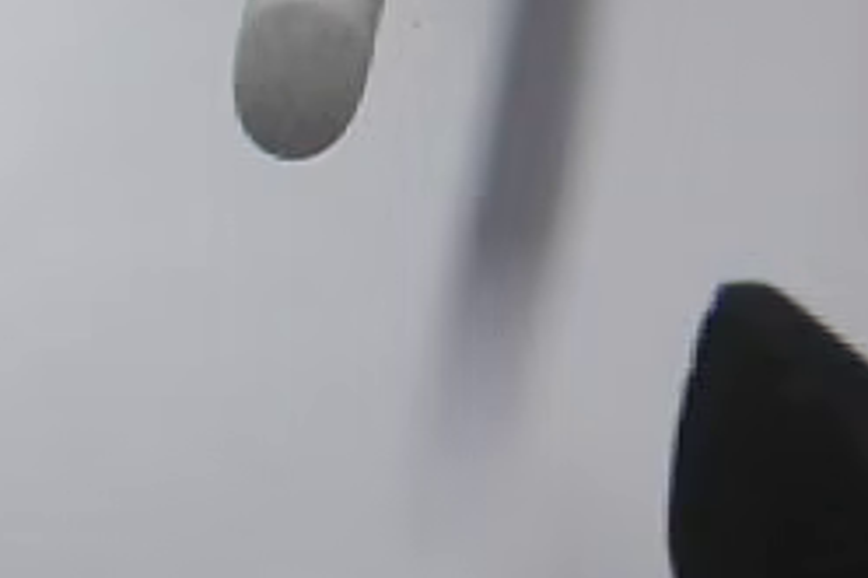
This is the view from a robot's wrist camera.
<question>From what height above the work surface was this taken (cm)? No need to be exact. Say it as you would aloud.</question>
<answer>Thirty-seven centimetres.</answer>
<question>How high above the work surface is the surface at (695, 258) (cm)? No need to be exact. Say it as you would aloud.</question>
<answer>Zero centimetres.</answer>
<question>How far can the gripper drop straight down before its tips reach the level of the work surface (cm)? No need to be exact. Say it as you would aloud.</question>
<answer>Twenty-four centimetres.</answer>
